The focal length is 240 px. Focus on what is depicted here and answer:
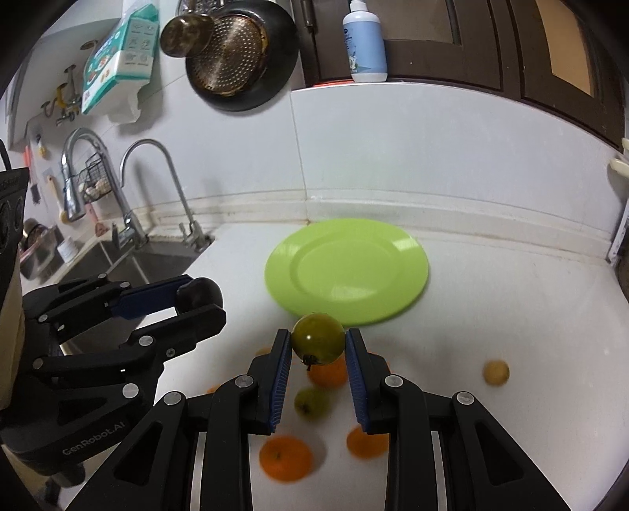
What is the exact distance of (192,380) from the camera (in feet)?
0.727

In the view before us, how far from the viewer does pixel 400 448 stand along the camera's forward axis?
47 millimetres

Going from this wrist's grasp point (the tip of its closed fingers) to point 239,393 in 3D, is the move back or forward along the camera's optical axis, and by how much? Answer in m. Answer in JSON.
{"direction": "back", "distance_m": 0.061}

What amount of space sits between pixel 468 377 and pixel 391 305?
0.116 m

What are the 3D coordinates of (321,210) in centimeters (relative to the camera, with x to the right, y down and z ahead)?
(0.6, -10.9, 43.0)

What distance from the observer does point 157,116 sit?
1.253 ft

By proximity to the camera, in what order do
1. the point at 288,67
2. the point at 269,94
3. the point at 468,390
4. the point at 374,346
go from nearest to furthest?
1. the point at 468,390
2. the point at 374,346
3. the point at 288,67
4. the point at 269,94

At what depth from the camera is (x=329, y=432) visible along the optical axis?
0.565 ft

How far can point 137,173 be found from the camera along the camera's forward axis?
51.5 cm

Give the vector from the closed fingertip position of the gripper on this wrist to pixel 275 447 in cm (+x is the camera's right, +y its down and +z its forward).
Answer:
(-3.2, 9.3, 1.2)

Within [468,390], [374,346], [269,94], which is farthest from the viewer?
[269,94]

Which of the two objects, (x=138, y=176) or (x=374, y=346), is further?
(x=138, y=176)

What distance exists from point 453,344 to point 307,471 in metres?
0.187

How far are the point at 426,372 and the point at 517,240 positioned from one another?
327 millimetres

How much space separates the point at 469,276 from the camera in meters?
0.290

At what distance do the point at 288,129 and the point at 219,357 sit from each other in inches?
14.12

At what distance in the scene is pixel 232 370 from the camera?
0.755 feet

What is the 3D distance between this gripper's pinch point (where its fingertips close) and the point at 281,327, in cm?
15.0

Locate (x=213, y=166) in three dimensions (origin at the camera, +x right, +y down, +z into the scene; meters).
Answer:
(-0.221, -0.219, 0.444)

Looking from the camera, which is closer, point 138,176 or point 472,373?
point 472,373

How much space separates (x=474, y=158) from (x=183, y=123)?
0.557 meters

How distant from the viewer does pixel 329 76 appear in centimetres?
32.8

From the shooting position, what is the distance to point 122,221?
0.648 metres

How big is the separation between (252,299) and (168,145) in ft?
1.443

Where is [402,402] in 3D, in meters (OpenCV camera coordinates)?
(0.026, 0.041, 0.064)

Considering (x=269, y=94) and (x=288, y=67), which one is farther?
(x=269, y=94)

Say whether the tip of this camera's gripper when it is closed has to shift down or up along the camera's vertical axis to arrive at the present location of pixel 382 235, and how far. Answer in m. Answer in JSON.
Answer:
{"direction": "up", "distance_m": 0.090}
